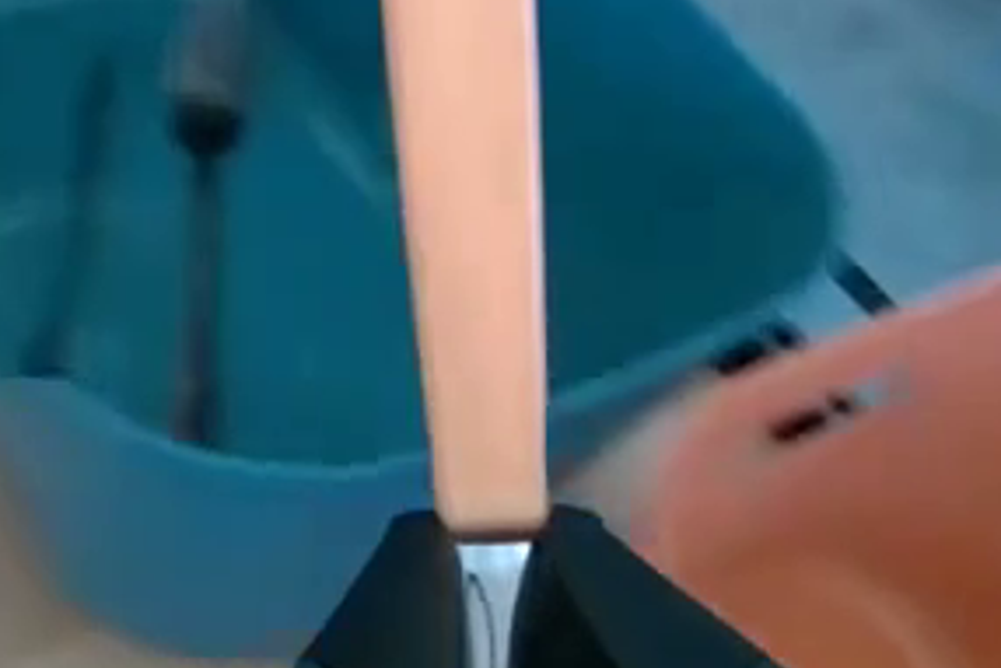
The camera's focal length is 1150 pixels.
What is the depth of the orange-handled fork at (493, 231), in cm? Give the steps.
Physical size: about 1.1 cm
Edges: (407, 235), (540, 229)
Apparent size = sqrt((540 - 407)^2 + (235 - 229)^2) = 133 px
Distance from the camera = focal length * physical size / apparent size = 1150 * 1.1 / 133 = 9.5 cm
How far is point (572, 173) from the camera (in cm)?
32.1
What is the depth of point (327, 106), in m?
0.384
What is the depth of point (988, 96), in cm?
217.0
